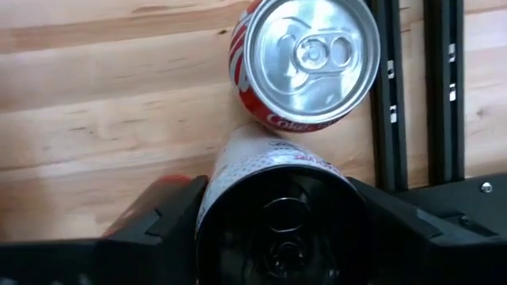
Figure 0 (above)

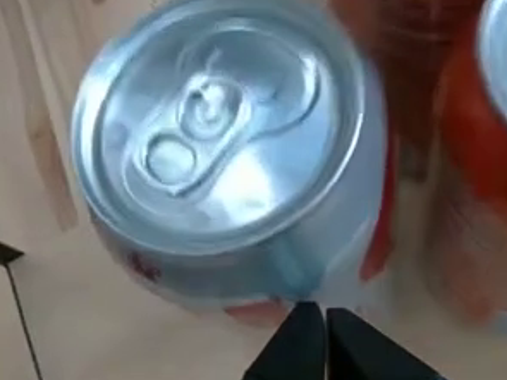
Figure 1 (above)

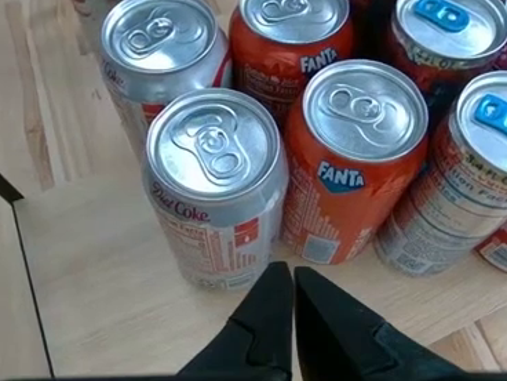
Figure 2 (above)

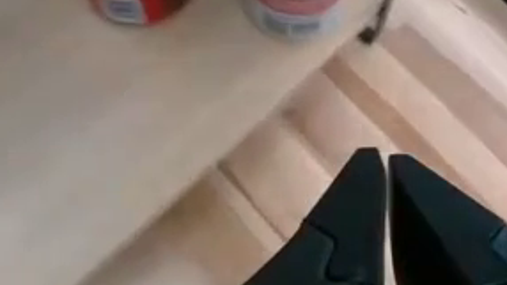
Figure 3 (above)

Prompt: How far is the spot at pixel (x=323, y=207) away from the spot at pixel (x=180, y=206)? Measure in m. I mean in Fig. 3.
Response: 0.271

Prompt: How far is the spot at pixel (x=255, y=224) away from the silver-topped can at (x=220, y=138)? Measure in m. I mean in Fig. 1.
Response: 0.020

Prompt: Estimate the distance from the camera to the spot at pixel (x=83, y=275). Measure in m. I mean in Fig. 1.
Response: 0.234

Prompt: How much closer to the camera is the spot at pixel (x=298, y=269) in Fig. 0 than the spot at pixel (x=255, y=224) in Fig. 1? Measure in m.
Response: 0.027

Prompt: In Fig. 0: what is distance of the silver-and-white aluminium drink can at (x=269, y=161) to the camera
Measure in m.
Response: 0.080

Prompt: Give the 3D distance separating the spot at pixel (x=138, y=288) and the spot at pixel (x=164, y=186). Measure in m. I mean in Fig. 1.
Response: 0.124

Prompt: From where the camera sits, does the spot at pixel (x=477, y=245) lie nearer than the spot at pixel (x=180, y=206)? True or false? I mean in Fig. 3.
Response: true

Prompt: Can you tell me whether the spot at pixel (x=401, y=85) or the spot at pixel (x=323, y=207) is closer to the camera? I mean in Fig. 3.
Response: spot at pixel (x=323, y=207)

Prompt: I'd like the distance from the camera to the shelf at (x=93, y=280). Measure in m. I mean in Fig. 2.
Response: 0.282

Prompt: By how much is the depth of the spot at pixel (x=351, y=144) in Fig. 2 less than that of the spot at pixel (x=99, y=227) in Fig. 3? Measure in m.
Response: 0.112

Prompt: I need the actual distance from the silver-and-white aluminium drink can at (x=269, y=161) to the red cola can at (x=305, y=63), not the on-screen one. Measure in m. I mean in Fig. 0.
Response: 0.045

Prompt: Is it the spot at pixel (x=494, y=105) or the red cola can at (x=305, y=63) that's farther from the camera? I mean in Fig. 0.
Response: spot at pixel (x=494, y=105)

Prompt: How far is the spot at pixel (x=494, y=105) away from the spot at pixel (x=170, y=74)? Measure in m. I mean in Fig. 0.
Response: 0.298

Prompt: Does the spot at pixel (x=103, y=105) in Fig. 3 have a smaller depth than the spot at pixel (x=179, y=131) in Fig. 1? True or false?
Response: false

